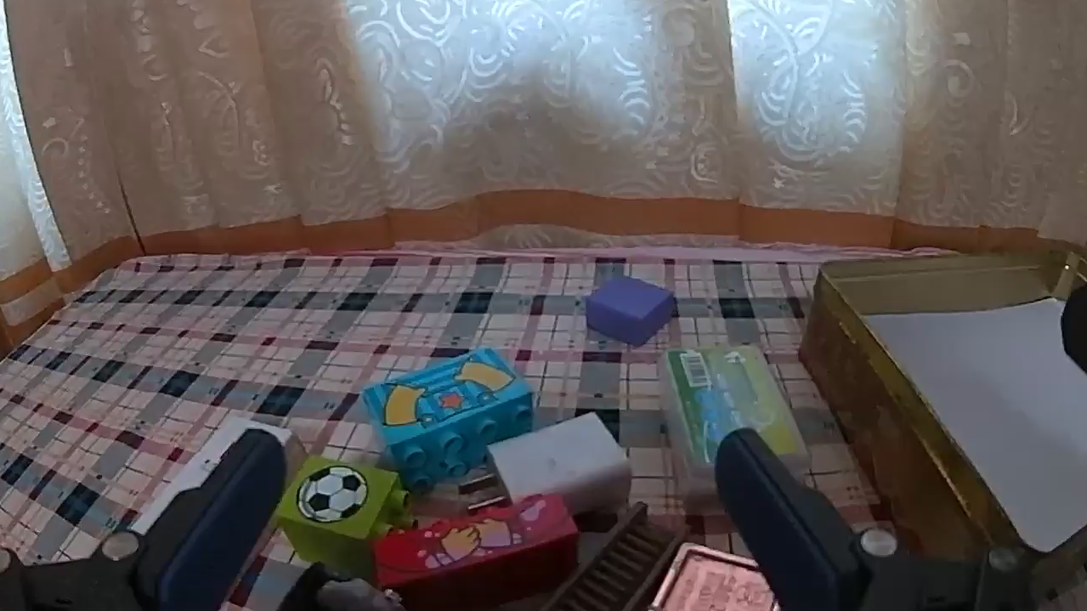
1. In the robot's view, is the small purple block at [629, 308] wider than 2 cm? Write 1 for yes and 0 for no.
1
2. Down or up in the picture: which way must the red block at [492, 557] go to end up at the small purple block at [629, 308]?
Up
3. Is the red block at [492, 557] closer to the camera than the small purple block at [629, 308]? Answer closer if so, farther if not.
Closer
